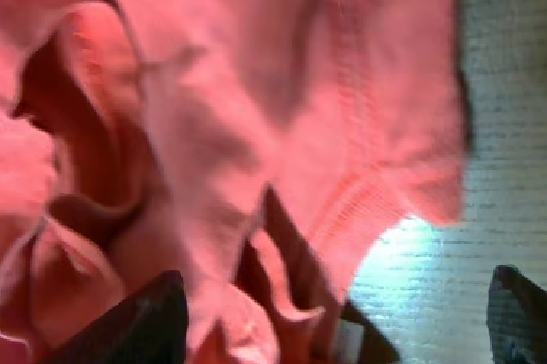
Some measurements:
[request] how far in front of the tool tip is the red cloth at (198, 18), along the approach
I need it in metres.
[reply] 0.047m
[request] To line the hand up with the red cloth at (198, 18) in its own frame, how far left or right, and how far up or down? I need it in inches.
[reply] Left: 1.3in and up: 1.9in
